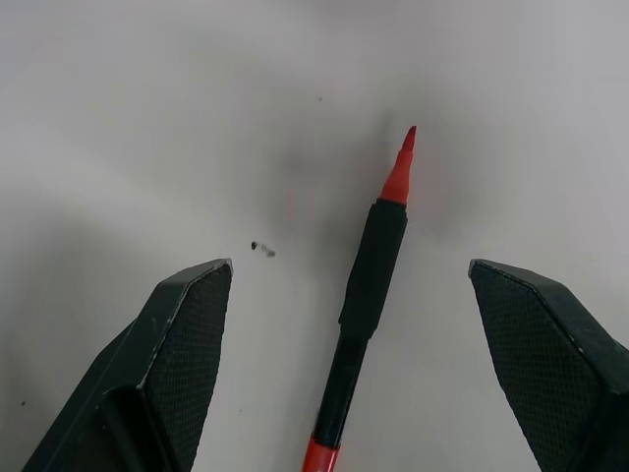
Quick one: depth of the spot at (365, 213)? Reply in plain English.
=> Looking through the camera, the spot at (365, 213) is about 13.6 cm away.
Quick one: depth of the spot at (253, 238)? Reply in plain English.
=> Looking through the camera, the spot at (253, 238) is about 13.9 cm away.
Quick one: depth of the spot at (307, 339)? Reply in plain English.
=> Looking through the camera, the spot at (307, 339) is about 13.4 cm away.
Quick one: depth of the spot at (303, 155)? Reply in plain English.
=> Looking through the camera, the spot at (303, 155) is about 14.1 cm away.
